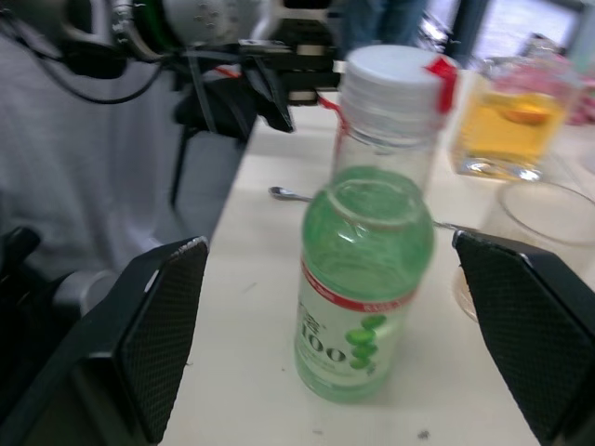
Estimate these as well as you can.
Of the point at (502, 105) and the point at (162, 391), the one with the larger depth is the point at (502, 105).
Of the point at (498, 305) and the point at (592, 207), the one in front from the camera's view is the point at (498, 305).
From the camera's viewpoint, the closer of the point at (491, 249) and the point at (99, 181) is the point at (491, 249).
